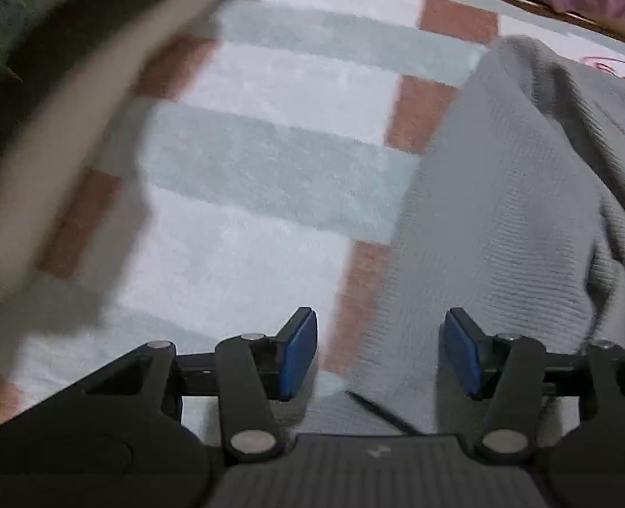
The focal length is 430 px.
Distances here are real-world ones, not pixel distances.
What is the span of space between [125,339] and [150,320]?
1.6 centimetres

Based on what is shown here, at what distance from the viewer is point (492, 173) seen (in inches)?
7.91

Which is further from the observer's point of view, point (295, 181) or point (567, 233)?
point (295, 181)

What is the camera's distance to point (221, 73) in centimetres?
27.0

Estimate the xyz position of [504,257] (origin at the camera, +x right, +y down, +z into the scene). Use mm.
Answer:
(86, 2, 181)

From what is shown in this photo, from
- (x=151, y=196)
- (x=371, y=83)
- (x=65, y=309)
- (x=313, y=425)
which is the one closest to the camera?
(x=313, y=425)

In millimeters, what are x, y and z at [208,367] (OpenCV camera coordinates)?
(-25, 27, 98)

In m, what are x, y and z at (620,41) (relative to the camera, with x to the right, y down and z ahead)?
(0.309, -0.214, 0.312)

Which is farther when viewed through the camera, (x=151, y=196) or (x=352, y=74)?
(x=352, y=74)

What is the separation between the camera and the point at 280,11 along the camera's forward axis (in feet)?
1.006

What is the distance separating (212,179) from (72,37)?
0.116 metres

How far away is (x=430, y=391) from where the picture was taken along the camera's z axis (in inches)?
6.21

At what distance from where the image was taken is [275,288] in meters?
0.199

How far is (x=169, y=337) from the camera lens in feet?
0.613

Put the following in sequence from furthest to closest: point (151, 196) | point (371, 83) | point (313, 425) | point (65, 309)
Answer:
point (371, 83) > point (151, 196) > point (65, 309) > point (313, 425)

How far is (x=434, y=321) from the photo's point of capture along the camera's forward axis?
171mm

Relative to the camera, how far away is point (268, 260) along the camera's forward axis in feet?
0.674

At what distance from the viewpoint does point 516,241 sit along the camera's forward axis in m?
0.183

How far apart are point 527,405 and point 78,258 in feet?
0.706

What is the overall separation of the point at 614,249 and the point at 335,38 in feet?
0.781

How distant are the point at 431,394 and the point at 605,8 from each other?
16.14 inches

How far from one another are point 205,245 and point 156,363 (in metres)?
0.125
